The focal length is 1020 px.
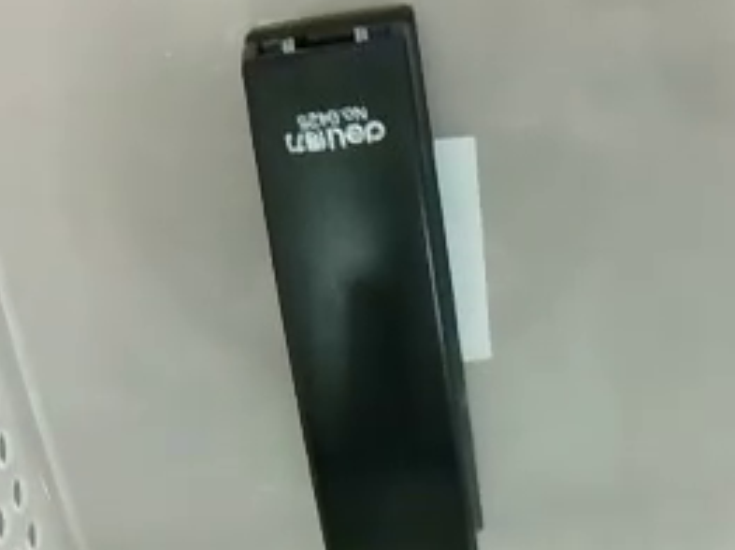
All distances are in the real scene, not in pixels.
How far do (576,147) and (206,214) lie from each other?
0.077 meters

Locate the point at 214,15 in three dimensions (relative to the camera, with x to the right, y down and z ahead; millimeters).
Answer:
(-30, -51, 193)

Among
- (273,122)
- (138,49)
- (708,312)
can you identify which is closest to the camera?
(273,122)

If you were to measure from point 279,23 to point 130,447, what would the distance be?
4.01 inches

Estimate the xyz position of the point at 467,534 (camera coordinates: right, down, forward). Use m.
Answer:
(0.018, 0.047, 0.181)

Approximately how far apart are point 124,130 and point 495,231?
0.257 feet

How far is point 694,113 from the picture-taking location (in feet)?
0.656

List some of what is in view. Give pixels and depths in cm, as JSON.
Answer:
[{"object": "black stapler", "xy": [366, 326], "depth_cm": 17.1}]

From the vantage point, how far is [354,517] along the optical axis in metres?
0.178

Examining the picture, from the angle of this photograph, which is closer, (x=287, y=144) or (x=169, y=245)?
(x=287, y=144)

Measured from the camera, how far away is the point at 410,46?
0.163 metres

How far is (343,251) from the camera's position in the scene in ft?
0.551

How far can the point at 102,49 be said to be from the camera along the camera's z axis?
19.5 centimetres

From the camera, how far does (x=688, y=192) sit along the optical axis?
206 mm

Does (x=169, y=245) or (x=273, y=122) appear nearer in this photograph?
(x=273, y=122)

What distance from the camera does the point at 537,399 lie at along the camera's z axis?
22.3 centimetres

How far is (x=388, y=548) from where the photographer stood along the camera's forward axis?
17.9cm

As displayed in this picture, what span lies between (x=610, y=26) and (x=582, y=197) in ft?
0.118
